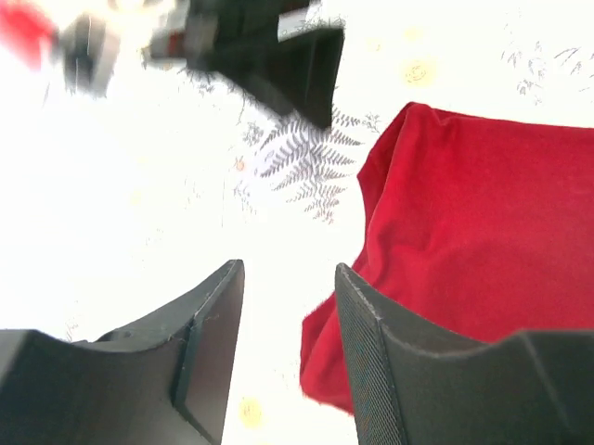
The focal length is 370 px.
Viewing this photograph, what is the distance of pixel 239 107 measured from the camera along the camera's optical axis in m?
0.379

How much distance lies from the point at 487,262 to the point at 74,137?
0.467 meters

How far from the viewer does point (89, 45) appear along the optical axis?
6.56 inches

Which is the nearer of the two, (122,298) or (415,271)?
(415,271)

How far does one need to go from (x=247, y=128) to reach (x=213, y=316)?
0.299 meters

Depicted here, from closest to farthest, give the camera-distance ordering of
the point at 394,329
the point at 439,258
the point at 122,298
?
1. the point at 394,329
2. the point at 439,258
3. the point at 122,298

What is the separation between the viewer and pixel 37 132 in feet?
1.544

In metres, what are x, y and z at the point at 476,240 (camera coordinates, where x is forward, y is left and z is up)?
(0.247, -0.128, -0.010)

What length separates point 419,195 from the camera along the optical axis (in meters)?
0.269

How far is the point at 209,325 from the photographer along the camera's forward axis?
3.65 inches

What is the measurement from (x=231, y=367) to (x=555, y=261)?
0.224 meters

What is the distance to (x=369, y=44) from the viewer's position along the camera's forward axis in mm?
350

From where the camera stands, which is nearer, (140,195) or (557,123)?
(557,123)

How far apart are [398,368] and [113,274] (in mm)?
376

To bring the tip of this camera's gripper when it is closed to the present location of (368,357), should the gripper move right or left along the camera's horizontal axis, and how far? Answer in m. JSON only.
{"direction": "right", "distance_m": 0.020}

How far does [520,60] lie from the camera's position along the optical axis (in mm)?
303

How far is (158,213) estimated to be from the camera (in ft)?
1.243

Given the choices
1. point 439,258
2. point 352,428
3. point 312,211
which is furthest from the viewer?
point 312,211

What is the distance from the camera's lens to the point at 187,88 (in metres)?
0.408

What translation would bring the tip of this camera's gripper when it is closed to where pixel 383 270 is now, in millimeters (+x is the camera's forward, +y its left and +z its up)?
(100, -66, -12)

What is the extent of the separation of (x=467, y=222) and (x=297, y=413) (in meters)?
0.197

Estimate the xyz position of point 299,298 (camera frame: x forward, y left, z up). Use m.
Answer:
(0.312, -0.008, -0.063)

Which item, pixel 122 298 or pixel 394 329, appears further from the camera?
pixel 122 298

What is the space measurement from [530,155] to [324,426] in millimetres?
258

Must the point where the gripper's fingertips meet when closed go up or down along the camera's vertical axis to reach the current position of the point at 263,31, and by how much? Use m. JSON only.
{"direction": "up", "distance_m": 0.123}

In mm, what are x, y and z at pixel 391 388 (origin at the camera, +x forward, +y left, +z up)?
(67, -19, -30)

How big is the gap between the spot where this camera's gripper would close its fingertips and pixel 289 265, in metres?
0.173
